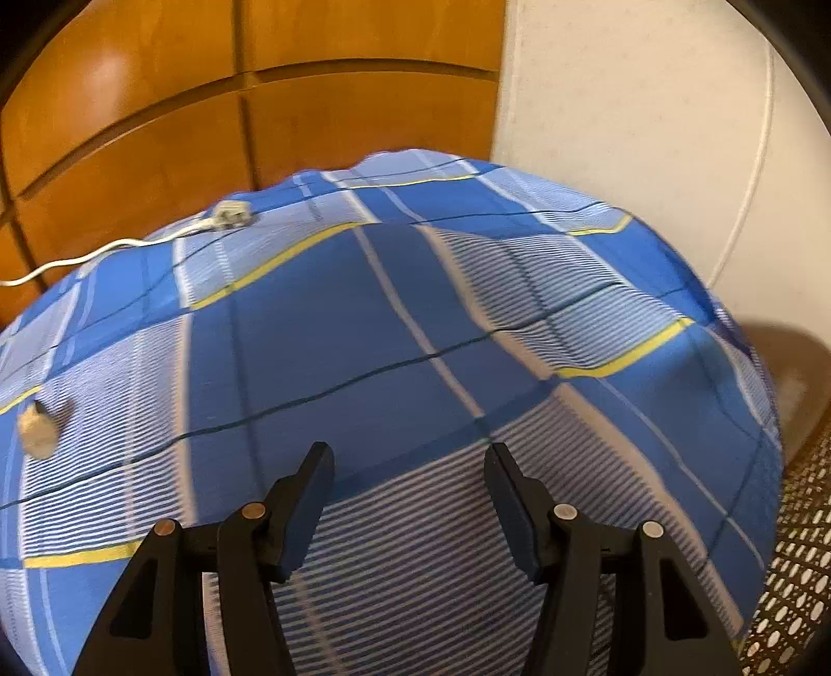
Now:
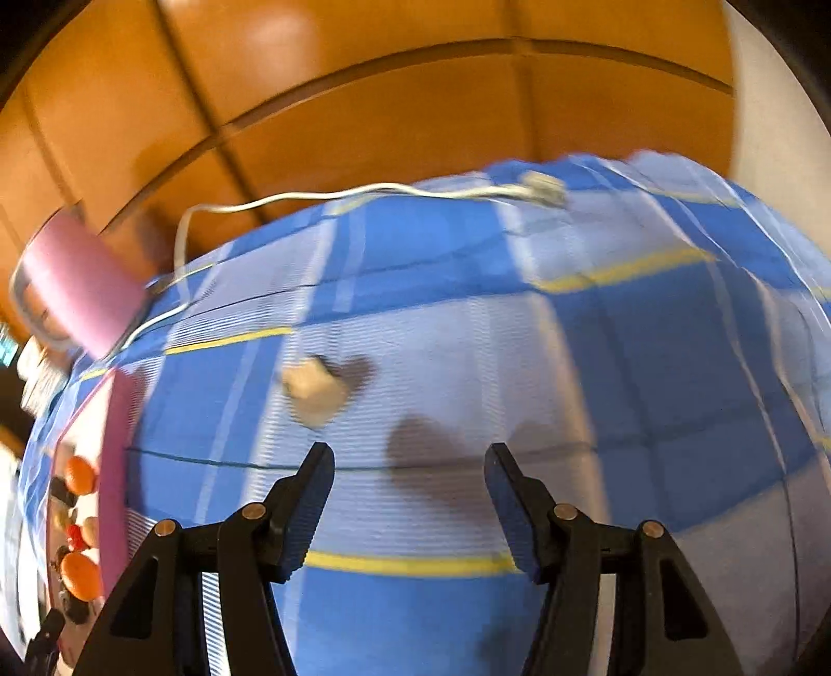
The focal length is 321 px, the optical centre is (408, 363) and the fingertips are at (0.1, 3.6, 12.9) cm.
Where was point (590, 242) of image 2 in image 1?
[242, 252]
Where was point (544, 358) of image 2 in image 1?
[172, 370]
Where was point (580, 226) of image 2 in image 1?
[242, 241]
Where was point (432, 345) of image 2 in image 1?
[106, 378]
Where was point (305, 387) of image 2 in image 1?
[26, 430]
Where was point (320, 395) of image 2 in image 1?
[35, 432]
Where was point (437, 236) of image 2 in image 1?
[134, 283]
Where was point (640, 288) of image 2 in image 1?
[271, 279]
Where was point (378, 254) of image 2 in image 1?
[97, 308]
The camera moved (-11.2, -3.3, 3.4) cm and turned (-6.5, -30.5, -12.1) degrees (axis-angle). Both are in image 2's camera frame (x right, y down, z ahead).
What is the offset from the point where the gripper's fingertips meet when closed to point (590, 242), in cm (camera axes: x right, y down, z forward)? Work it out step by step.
In image 1: (242, 252)
Lens distortion: too large to triangulate
Estimated depth ≈ 17.9 cm
Right of the camera ≈ 12.2 cm
Down from the camera ≈ -8.1 cm
From the fingertips = (right, down, depth) − fingertips = (12.2, -8.1, 17.9) − (0.1, 3.6, 12.9) = (12.1, -11.7, 5.0) cm
Is that point where the fingertips would close? no
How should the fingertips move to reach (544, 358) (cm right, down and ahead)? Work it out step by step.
In image 1: (172, 370)
Lens distortion: too large to triangulate
Estimated depth ≈ 16.0 cm
Right of the camera ≈ 7.3 cm
Down from the camera ≈ -0.2 cm
From the fingertips = (right, down, depth) − fingertips = (7.3, -0.2, 16.0) − (0.1, 3.6, 12.9) = (7.2, -3.8, 3.1) cm
Is that point where the fingertips would close? no
